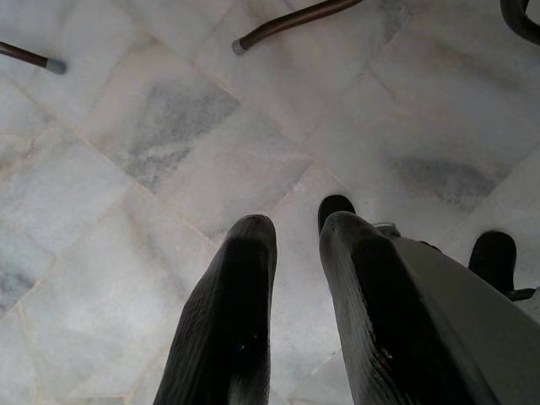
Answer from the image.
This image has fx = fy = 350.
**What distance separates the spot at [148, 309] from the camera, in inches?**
about 27.2 in

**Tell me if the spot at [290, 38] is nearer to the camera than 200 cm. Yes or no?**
yes

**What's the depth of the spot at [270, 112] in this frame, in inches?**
about 26.4 in

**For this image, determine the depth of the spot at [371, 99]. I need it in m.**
about 0.655 m

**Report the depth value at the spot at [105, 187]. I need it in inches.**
about 27.7 in

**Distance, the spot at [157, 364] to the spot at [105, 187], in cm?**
about 37.5 cm

